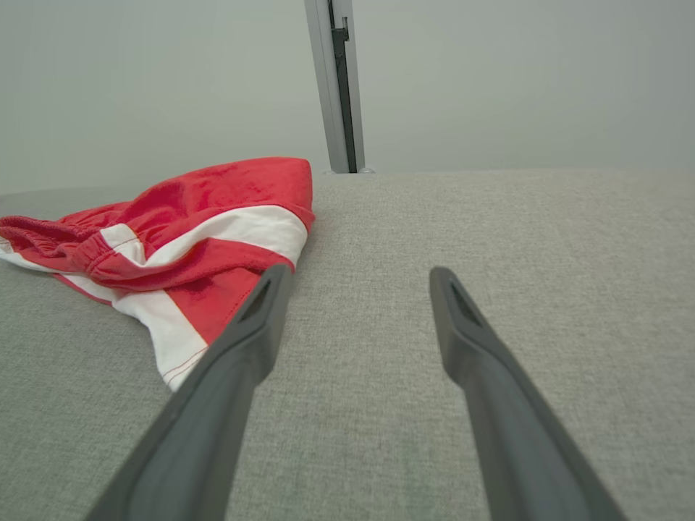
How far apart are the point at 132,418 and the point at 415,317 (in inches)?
6.02

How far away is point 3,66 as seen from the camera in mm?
683

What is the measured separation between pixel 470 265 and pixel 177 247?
0.181 meters

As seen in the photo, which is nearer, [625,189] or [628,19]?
[625,189]

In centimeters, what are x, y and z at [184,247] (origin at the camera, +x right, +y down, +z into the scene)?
(-9.4, -0.8, 20.8)

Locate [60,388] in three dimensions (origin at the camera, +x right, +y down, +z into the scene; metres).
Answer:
(-0.157, 0.070, 0.195)

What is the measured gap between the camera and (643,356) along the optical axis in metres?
0.165

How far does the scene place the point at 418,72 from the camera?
23.01 inches

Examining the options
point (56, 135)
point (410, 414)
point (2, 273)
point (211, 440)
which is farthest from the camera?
point (56, 135)

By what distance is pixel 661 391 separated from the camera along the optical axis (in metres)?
0.151

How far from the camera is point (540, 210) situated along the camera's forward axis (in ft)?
0.923

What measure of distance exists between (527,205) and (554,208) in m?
0.021

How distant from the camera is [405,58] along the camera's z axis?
0.576 meters

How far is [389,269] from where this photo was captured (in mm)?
239

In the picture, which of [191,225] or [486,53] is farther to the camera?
[486,53]

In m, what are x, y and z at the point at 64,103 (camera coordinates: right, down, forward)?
(-0.569, -0.316, 0.711)

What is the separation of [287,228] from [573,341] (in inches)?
6.76

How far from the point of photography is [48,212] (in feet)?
1.341

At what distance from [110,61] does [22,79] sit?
214 mm

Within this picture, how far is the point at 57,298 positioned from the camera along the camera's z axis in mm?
258

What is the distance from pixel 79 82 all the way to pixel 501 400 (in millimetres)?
899

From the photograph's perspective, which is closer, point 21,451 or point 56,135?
point 21,451

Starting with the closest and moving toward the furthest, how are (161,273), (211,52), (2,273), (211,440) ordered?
(211,440) < (161,273) < (2,273) < (211,52)
